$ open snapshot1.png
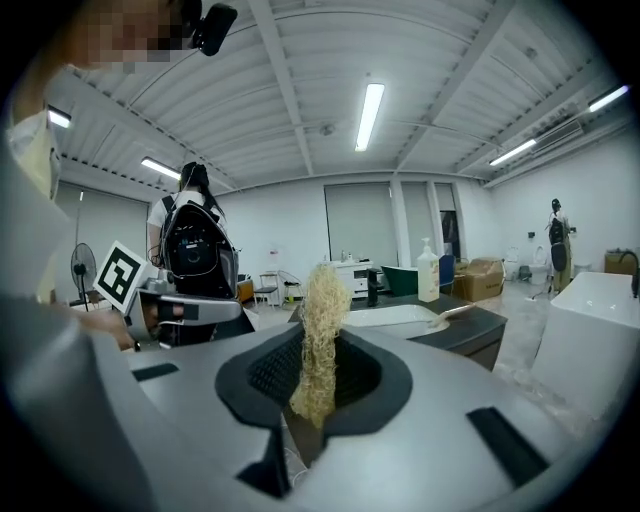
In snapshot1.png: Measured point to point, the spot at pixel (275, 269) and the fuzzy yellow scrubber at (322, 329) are 3.3 meters apart.
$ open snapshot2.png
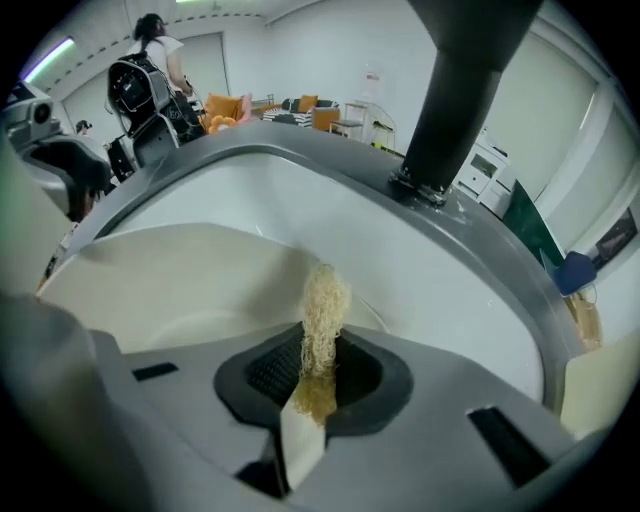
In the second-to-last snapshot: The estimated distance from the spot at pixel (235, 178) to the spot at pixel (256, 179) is 0.5 meters.
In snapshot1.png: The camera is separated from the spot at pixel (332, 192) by 3.5 meters.
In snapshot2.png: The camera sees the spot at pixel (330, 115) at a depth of 2.1 meters.
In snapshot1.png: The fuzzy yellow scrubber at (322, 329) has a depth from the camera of 0.1 meters.
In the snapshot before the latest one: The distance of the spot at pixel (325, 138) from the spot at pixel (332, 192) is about 1.3 meters.
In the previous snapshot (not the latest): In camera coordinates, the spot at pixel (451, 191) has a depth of 3.3 meters.
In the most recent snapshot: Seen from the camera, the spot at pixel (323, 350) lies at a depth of 0.1 meters.
